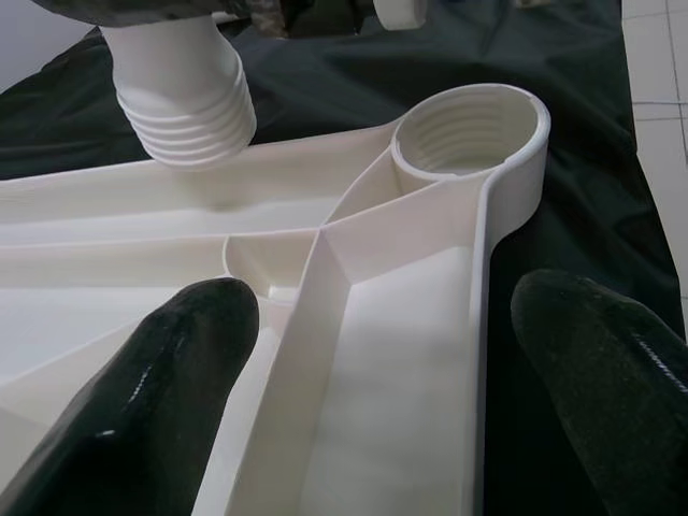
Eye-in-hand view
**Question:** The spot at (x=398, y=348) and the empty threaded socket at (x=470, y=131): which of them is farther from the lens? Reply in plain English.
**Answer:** Between the spot at (x=398, y=348) and the empty threaded socket at (x=470, y=131), the more distant from the lens is the empty threaded socket at (x=470, y=131).

